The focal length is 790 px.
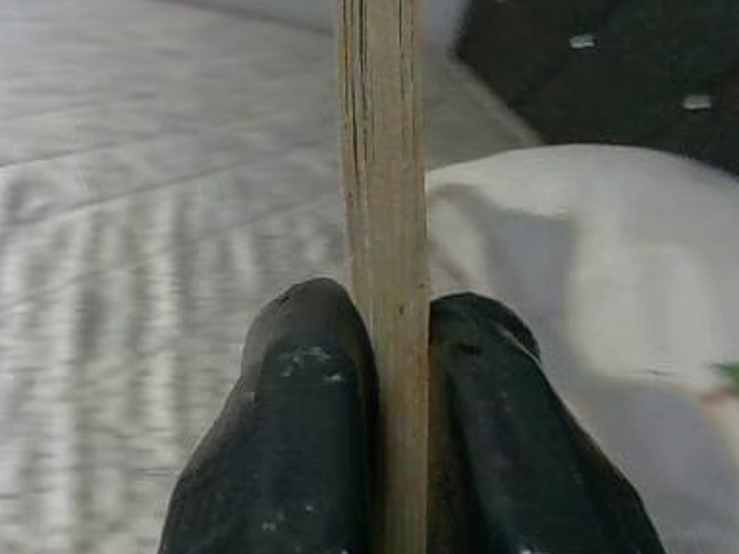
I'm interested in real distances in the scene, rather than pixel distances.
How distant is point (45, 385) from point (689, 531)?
0.399 metres

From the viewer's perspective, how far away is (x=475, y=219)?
28.46 inches

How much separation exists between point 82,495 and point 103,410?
71mm

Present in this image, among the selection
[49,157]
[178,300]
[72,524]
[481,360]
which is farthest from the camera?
[49,157]

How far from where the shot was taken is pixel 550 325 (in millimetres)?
604

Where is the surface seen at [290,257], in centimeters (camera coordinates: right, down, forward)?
(-7.4, -1.8, 72.4)

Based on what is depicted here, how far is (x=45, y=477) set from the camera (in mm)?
435

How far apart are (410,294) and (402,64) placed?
0.025 m

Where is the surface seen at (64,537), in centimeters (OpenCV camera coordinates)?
(-16.1, 13.8, 40.6)

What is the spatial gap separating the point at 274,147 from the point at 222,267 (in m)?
0.296

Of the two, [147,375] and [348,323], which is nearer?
[348,323]

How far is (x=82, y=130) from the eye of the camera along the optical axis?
2.713 ft

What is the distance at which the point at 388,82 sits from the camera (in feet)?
0.277

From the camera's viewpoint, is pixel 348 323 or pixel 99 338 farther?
pixel 99 338

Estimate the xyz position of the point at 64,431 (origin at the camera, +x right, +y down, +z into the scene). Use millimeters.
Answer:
(-186, 94, 468)

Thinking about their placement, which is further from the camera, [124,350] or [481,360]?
[124,350]

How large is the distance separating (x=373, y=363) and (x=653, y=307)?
0.502 meters

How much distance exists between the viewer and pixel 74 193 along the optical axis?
2.333 ft

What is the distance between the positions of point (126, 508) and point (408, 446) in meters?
0.399

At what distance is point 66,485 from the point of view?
0.435m

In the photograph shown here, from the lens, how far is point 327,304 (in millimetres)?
84

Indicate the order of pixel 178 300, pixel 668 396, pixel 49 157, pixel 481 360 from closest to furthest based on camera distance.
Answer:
pixel 481 360
pixel 668 396
pixel 178 300
pixel 49 157

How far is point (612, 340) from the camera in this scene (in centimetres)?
54.7
